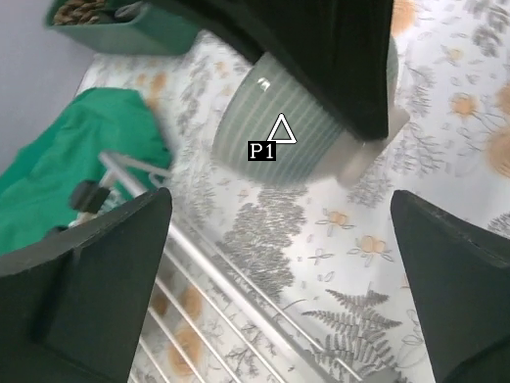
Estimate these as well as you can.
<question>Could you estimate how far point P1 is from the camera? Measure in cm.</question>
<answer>14.7</answer>
